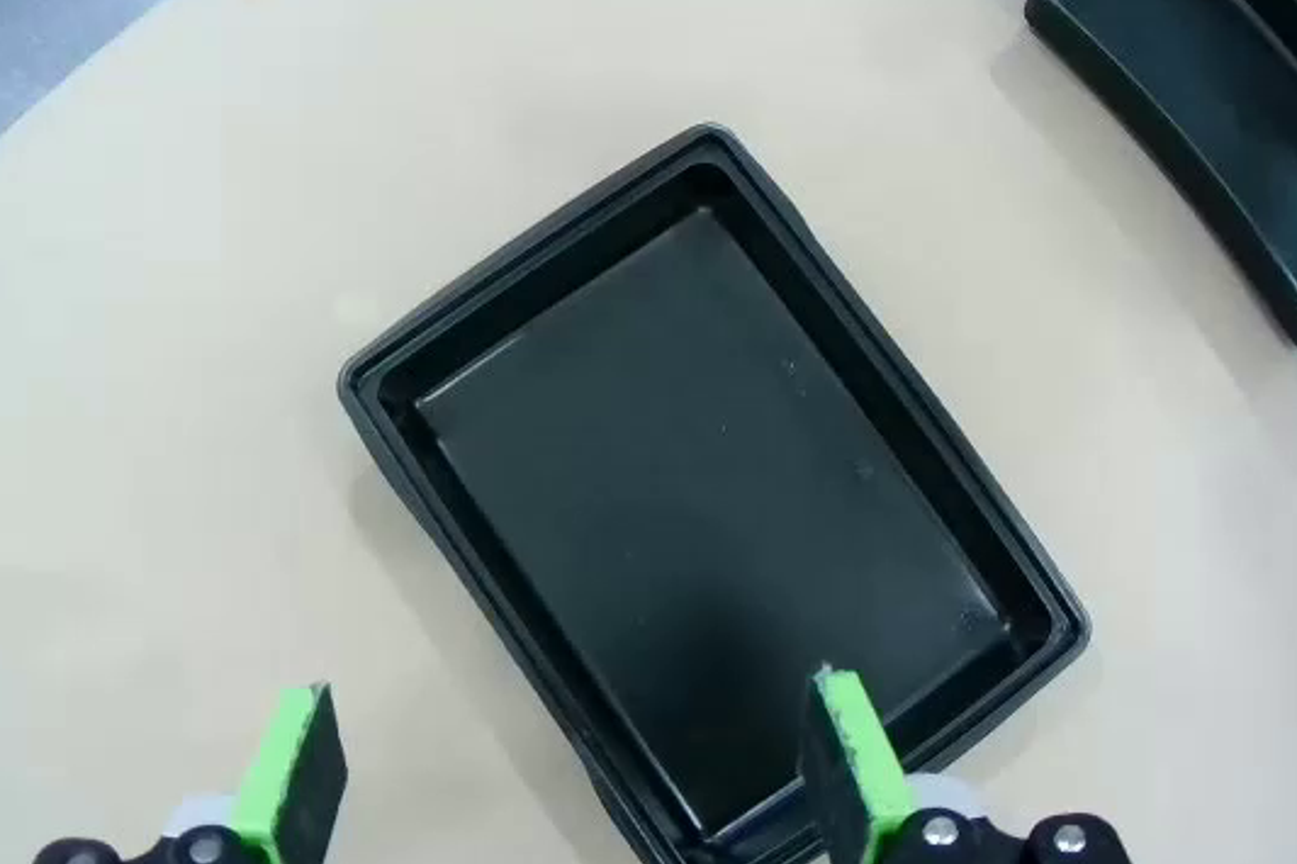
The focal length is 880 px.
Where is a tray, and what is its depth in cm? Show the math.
Position in the image: (694, 487)
Edges: (513, 653), (914, 373)
Size in the image = √((914 − 513)² + (653 − 373)²) = 489 px
Physical size ≈ 13.4 cm
Depth = focal length × physical size ÷ size in the image = 880 × 13.4 ÷ 489 = 24.1 cm
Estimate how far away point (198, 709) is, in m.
0.267
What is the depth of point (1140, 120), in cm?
25.2
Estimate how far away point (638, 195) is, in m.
0.251
